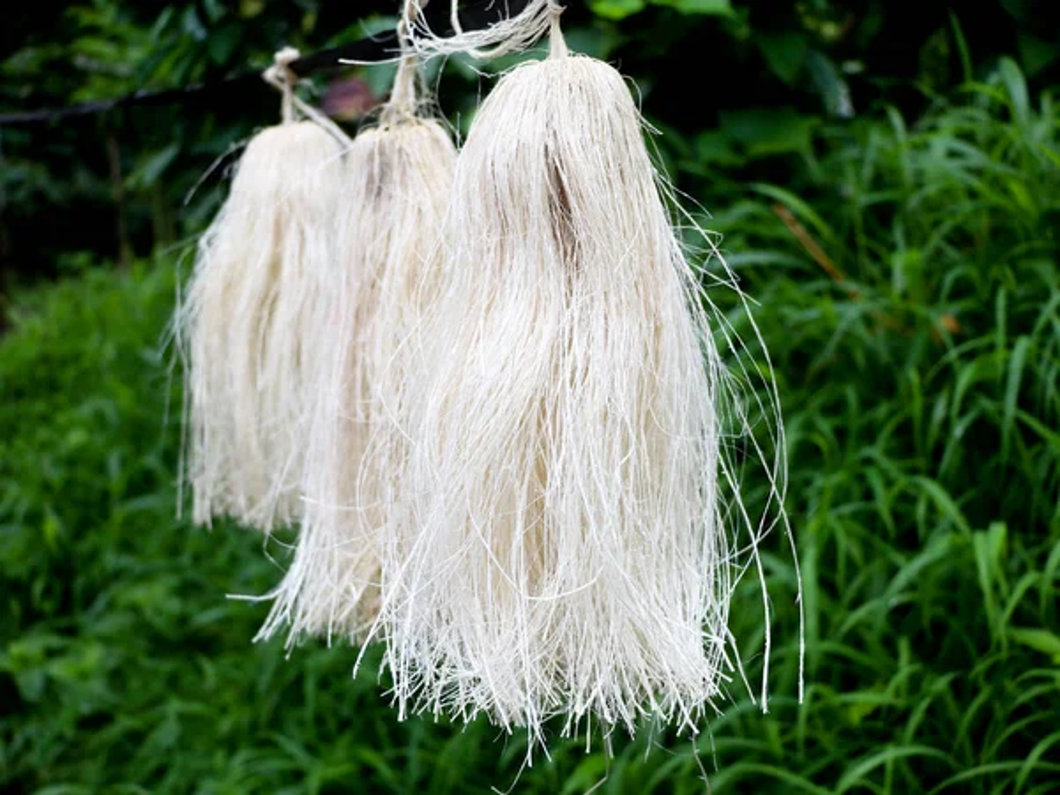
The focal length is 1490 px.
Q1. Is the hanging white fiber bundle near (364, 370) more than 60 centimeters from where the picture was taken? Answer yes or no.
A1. Yes

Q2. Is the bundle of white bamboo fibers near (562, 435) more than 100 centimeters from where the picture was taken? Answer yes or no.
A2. No

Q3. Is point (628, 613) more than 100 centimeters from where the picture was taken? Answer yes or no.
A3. No

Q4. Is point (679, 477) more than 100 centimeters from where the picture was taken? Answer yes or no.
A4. No

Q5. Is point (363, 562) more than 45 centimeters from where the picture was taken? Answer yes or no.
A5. Yes

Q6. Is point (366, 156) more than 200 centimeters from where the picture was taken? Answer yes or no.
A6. No

